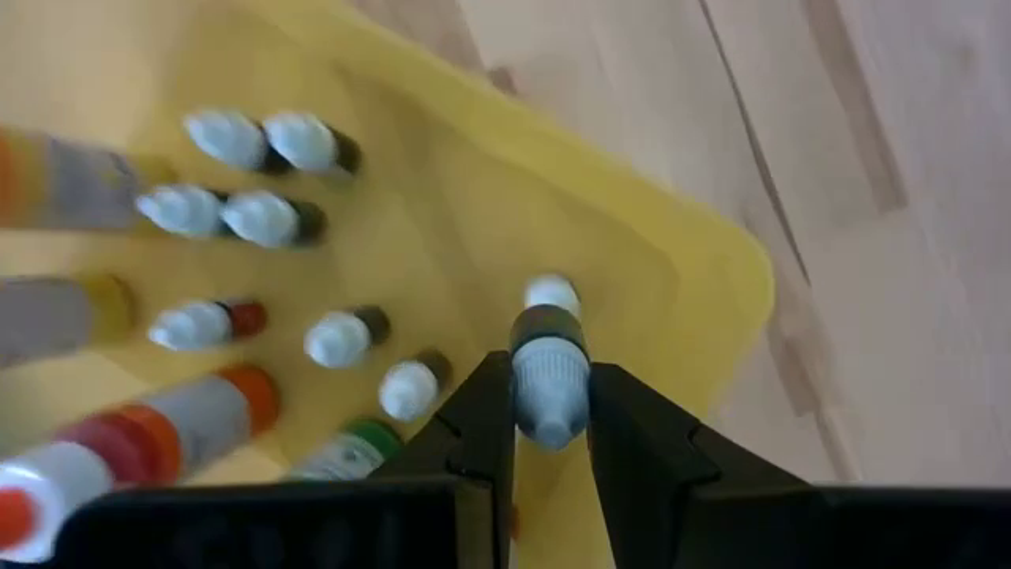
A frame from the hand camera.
Query: Before I do anything, I need to know how wide the small white-capped bottle seen at (275, 222) is.
Result: 1.8 centimetres
Query: which is deeper the small white-capped bottle seen at (275, 222) or the yellow plastic tray
Result: the yellow plastic tray
